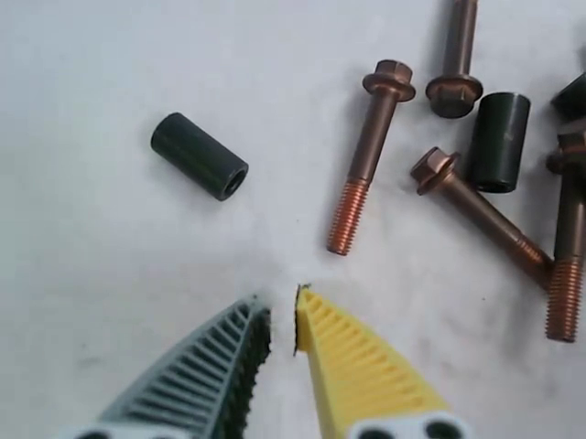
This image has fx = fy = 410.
<question>Camera distance of the lone sleeve located at x=199, y=155?
A. 157 millimeters
B. 90 millimeters</question>
<answer>A.</answer>
<question>Estimate the camera's range to the point at x=89, y=164.
A. 376 millimeters
B. 174 millimeters</question>
<answer>B.</answer>
<question>Estimate depth: the point at x=275, y=220.
A. 728 millimeters
B. 169 millimeters
C. 351 millimeters
D. 81 millimeters</question>
<answer>B.</answer>
<question>What distance is the point at x=265, y=296 from the camera at?
A. 165 millimeters
B. 82 millimeters
C. 331 millimeters</question>
<answer>A.</answer>
<question>Work out how far the point at x=201, y=238 is from the camera's viewpoint.
A. 111 millimeters
B. 169 millimeters
C. 256 millimeters</question>
<answer>B.</answer>
<question>What's the distance to the point at x=518, y=305 from the camera position?
A. 163 millimeters
B. 257 millimeters</question>
<answer>A.</answer>
